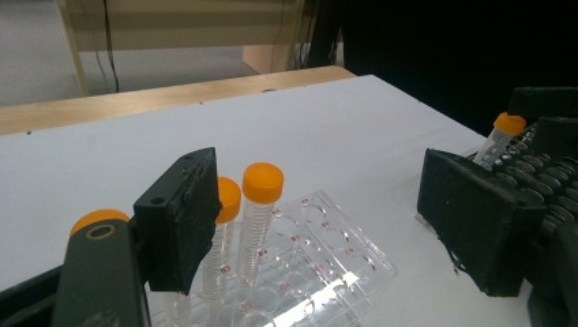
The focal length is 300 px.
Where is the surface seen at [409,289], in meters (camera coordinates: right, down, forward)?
(0.104, 0.108, 0.252)

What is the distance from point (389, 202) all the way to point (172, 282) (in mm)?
301

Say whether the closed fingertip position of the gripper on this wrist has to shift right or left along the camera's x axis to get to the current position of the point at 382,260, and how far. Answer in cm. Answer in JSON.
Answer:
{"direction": "right", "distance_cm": 4.9}

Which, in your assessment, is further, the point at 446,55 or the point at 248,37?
the point at 248,37

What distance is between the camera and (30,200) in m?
0.255

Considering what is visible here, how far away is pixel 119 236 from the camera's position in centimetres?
6.1

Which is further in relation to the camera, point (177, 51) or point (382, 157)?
point (177, 51)

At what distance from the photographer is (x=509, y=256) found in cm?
6.8

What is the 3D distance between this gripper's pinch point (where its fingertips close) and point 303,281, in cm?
8.5

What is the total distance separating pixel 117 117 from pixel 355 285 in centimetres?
34.9

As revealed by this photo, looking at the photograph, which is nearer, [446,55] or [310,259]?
[310,259]

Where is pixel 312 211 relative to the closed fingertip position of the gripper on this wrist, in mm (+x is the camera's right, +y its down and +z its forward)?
(7, 32, 97)

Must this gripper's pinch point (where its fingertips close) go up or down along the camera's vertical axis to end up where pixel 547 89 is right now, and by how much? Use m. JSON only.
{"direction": "up", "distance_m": 0.062}

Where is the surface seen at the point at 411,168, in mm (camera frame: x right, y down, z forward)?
(164, 6, 397)

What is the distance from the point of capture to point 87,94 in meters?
1.454

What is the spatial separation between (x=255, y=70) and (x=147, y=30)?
959 millimetres

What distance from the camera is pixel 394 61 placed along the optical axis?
50.92 inches

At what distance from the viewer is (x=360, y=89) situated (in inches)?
22.90

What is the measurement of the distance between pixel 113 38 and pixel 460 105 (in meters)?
1.482

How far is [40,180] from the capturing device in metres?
0.274

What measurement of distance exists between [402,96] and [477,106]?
2.043ft

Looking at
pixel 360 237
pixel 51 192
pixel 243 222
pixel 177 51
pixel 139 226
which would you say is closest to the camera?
pixel 139 226

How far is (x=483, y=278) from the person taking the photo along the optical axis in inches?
2.85

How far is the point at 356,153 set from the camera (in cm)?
40.2

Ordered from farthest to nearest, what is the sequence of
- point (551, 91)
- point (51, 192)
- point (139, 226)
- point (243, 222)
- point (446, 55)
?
point (446, 55) → point (51, 192) → point (551, 91) → point (243, 222) → point (139, 226)

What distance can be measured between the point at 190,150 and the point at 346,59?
54.89 inches

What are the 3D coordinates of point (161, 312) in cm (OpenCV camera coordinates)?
(-6.1, 7.1, 14.0)
